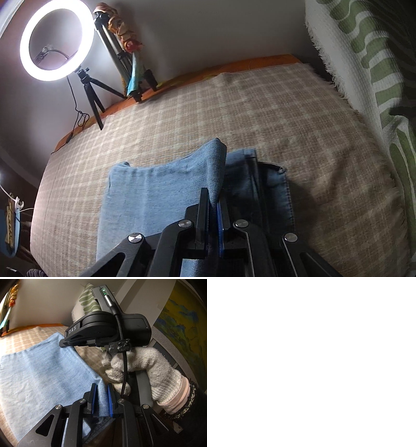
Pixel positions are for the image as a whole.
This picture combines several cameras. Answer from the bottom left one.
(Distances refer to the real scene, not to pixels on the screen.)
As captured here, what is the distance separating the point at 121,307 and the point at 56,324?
2.828 ft

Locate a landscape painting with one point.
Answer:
(181, 324)

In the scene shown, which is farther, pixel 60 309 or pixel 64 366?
pixel 60 309

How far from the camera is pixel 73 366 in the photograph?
0.143 meters

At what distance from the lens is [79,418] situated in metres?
0.050

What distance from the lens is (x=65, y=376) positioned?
135 millimetres

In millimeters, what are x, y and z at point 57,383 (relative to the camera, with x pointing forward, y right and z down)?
(123, -79, 33)

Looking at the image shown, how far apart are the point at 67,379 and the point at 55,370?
32mm

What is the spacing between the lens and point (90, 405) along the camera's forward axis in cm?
6.8

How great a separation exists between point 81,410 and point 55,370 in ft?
0.355

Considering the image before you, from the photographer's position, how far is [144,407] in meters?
0.060

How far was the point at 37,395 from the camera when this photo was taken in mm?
95

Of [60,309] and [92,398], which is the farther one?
[60,309]

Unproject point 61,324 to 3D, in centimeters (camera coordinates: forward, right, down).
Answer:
(46.7, -29.1, -29.5)

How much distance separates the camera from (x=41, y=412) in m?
0.081

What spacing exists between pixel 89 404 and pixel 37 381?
0.117 metres

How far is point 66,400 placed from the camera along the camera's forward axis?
0.111m

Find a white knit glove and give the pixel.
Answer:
[147, 359]

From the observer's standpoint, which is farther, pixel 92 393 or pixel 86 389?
pixel 86 389
